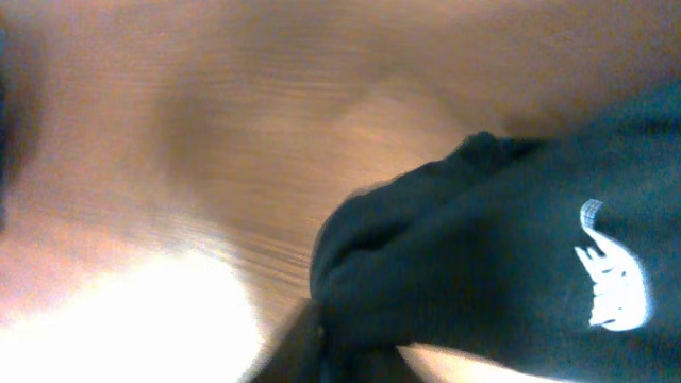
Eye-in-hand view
1. Does the white printed logo at pixel 620,313 lie on the left-hand or right-hand side of the gripper?
The white printed logo at pixel 620,313 lies to the gripper's right.
2. How much approach distance remains between the fingertips and the white printed logo at pixel 620,313?
In the gripper's forward direction, the gap from the tips to the white printed logo at pixel 620,313 measures 91mm.
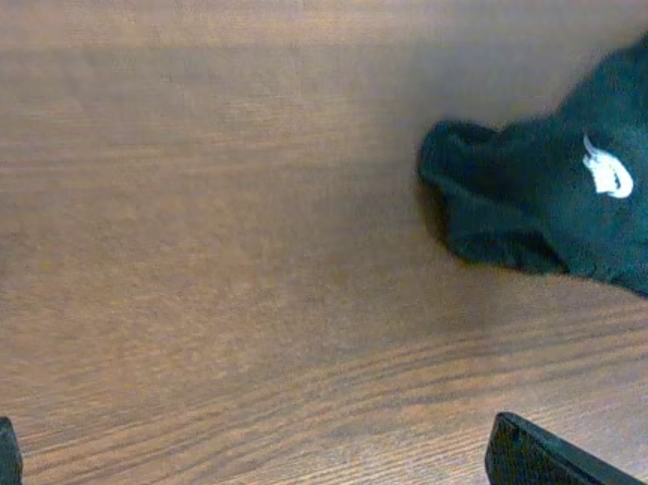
3. Does the black fabric at pixel 647,241 lie on the left-hand or right-hand side of the gripper?
The black fabric at pixel 647,241 lies to the gripper's right.
4. How much approach distance remains between the fingertips and the black fabric at pixel 647,241?
In the gripper's forward direction, the gap from the tips to the black fabric at pixel 647,241 measures 257mm.
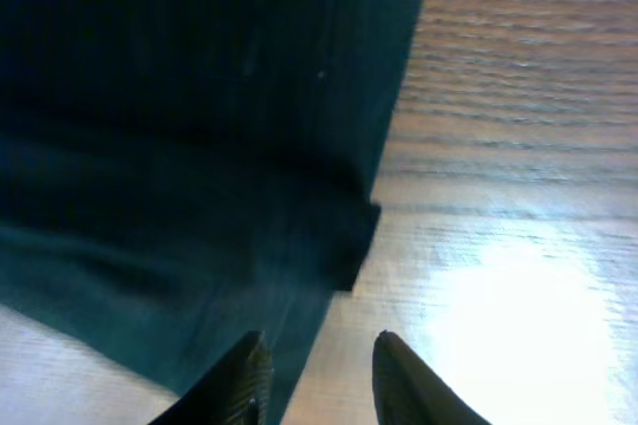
5. Does the black fabric at pixel 167,124 lie on the left-hand or right-hand side of the gripper?
The black fabric at pixel 167,124 lies to the gripper's left.
6. How much approach distance remains between the fingertips and the black fabric at pixel 167,124?
In the gripper's forward direction, the gap from the tips to the black fabric at pixel 167,124 measures 39mm.
